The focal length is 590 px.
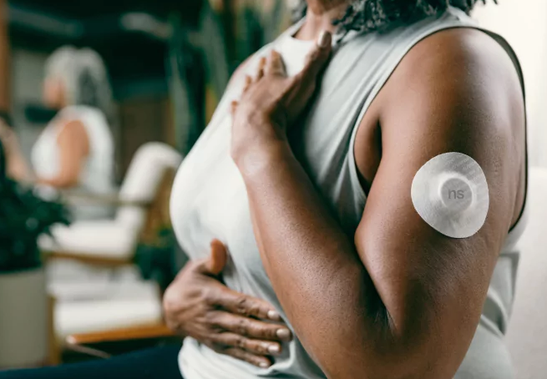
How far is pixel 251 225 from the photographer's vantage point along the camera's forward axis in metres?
0.69

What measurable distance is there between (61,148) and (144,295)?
127 cm

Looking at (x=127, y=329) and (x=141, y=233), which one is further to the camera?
(x=141, y=233)

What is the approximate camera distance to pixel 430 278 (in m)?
0.51

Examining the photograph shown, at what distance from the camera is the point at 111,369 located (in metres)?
0.88

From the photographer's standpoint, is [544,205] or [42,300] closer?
[544,205]

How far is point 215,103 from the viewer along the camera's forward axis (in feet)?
8.39

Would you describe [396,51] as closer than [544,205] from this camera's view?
Yes

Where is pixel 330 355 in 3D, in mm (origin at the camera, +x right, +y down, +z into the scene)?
(53, 155, 547)

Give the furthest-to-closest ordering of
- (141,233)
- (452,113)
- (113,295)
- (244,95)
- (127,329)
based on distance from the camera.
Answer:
(113,295) > (141,233) > (127,329) > (244,95) > (452,113)

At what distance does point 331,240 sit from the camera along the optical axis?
576 mm

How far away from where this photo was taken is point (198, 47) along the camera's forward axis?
2384 mm

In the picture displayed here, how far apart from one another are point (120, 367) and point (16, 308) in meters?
0.92

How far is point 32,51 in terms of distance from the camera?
8784mm

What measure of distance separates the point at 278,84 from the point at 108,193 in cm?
362

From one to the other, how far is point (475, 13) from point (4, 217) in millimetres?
1480

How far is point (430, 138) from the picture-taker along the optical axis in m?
0.54

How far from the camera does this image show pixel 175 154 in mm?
4032

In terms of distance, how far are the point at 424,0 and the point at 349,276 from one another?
0.33 meters

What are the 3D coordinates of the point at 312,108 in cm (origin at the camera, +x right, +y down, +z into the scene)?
(5, -10, 73)

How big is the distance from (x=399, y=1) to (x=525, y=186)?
0.84 ft

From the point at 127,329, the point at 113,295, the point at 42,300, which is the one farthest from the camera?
the point at 113,295

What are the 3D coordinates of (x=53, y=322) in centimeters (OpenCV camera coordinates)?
(-65, 39, 176)
